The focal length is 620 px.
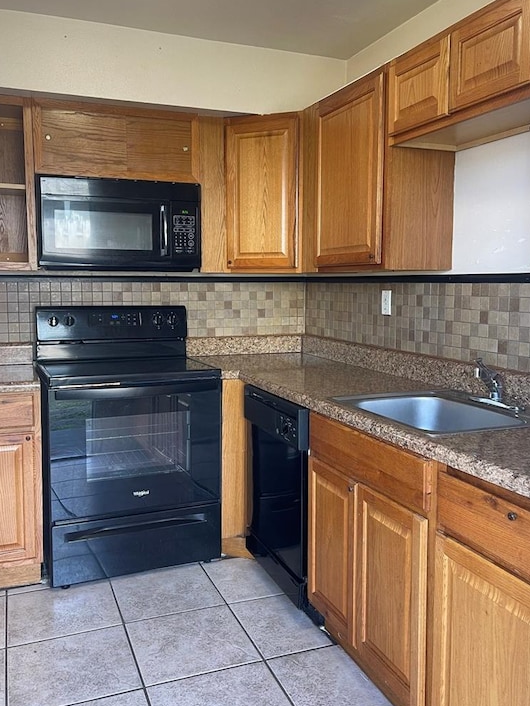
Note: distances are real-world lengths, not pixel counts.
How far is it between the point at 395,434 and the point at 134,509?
4.60 ft

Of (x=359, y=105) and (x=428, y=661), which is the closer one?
(x=428, y=661)

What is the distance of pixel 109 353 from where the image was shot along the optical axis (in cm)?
310

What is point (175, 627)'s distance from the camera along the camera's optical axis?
7.54 ft

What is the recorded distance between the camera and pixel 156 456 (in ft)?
8.88

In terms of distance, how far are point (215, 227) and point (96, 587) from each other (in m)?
1.69

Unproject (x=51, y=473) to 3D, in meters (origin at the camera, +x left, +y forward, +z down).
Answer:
(0.87, 2.55, 0.49)

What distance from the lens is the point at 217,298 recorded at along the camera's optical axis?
3326mm

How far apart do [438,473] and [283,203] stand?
5.82 feet

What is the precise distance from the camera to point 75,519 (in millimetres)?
2586

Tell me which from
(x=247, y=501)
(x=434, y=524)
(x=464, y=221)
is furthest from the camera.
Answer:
(x=247, y=501)

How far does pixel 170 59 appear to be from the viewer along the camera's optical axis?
2.81 meters

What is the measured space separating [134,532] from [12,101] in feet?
6.27

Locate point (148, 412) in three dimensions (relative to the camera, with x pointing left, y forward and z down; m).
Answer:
(0.49, 2.66, 0.25)

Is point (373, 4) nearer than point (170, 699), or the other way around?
point (170, 699)

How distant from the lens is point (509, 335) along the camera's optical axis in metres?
2.14

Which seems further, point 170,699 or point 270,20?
point 270,20

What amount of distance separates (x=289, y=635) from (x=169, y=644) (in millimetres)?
424

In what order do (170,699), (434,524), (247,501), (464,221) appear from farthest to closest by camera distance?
(247,501) → (464,221) → (170,699) → (434,524)

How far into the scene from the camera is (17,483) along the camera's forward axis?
99.6 inches

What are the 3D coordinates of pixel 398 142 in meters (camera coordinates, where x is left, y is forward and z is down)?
(-0.48, 2.24, -0.76)

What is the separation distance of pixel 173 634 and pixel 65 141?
2.06m

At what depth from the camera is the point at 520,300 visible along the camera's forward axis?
6.88 feet
